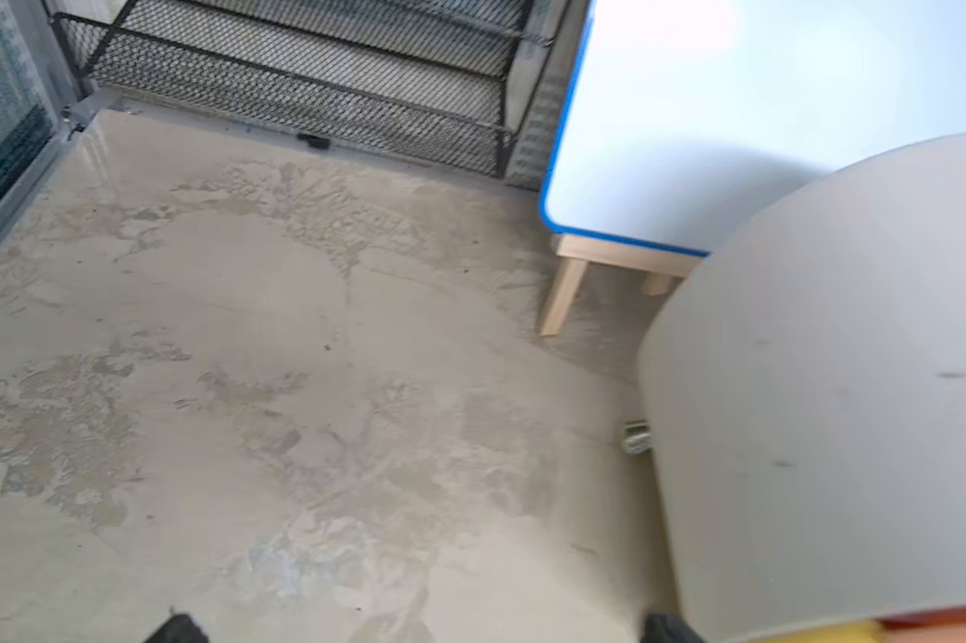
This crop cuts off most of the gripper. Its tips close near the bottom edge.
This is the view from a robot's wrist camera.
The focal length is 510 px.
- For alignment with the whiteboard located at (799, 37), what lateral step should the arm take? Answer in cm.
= 22.8 right
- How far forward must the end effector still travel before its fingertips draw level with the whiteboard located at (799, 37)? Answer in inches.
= 12.0
